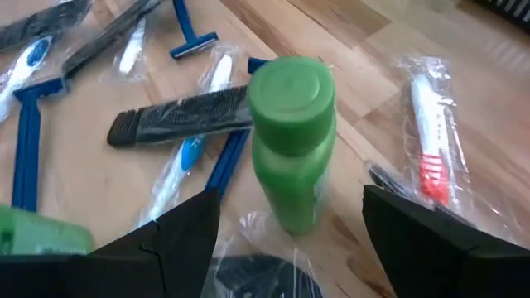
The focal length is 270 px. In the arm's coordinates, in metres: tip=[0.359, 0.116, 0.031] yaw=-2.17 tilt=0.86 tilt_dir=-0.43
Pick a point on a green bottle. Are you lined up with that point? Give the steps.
Green bottle: pixel (291, 87)
Where the gripper would land if lowered vertically: (296, 195)
Gap right in the image ≈ 0.005 m
Gap up in the image ≈ 0.013 m
Image right, in the arm's axes = (cos(yaw), sin(yaw)) = (cos(-2.17), sin(-2.17)) = (-0.564, -0.826)
Image up, in the arm's axes = (-sin(yaw), cos(yaw)) = (0.826, -0.564)
Move = gap right · image right + gap up · image up = 0.005 · (-0.564, -0.826) + 0.013 · (0.826, -0.564) = (0.008, -0.011) m
New position = tip + move = (0.359, 0.116) + (0.008, -0.011) = (0.367, 0.105) m
Length of the move = √(0.008² + (-0.011)²) = 0.014 m
Lined up (within 0.02 m)? 0.014 < 0.02, so yes
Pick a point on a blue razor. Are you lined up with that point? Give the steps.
Blue razor: pixel (197, 42)
Where the gripper would land if lowered vertically: (296, 195)
Gap right in the image ≈ -0.076 m
Gap up in the image ≈ 0.142 m
Image right, in the arm's axes = (cos(yaw), sin(yaw)) = (cos(-2.17), sin(-2.17)) = (-0.564, -0.826)
Image up, in the arm's axes = (-sin(yaw), cos(yaw)) = (0.826, -0.564)
Move = gap right · image right + gap up · image up = -0.076 · (-0.564, -0.826) + 0.142 · (0.826, -0.564) = (0.160, -0.017) m
New position = tip + move = (0.359, 0.116) + (0.160, -0.017) = (0.519, 0.099) m
Length of the move = √(0.160² + (-0.017)²) = 0.161 m
Lined up (within 0.02 m)? 0.161 ≥ 0.02, so no
